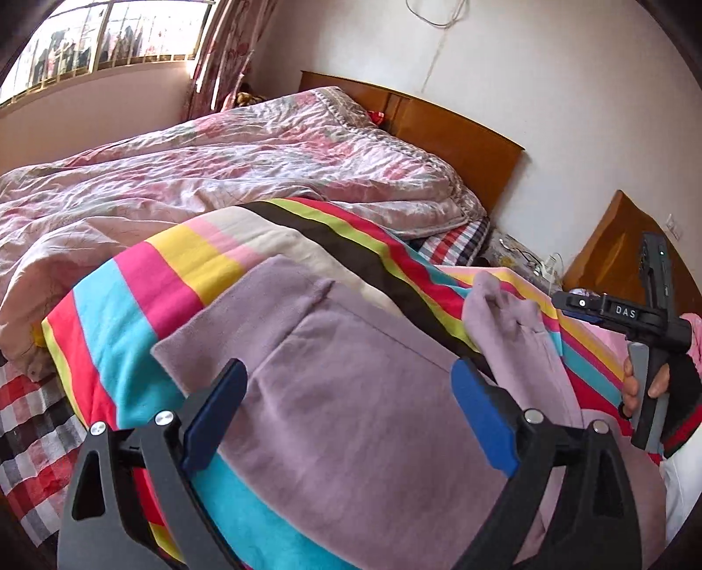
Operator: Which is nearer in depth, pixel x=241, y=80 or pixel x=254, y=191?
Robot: From the camera's viewpoint, the closer of pixel x=241, y=80 and pixel x=254, y=191 is pixel x=254, y=191.
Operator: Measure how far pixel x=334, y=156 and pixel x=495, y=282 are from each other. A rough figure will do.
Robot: Pixel x=334, y=156 and pixel x=495, y=282 are 102 centimetres apart.
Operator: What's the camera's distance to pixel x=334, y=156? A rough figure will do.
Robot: The range from the camera to pixel x=334, y=156 is 113 centimetres.
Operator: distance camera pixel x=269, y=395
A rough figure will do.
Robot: The z-distance from the camera to pixel x=269, y=395 is 15 centimetres.
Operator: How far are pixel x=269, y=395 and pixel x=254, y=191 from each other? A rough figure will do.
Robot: The vector from pixel x=269, y=395 to pixel x=254, y=191 has a length of 45 centimetres.
